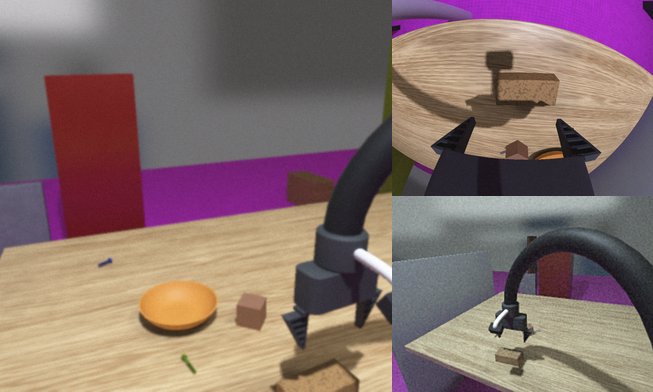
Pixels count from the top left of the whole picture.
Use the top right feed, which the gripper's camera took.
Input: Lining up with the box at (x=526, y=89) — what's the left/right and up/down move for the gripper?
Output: 14mm right, then 8mm up.
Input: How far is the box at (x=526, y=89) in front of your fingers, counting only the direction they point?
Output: 68mm.
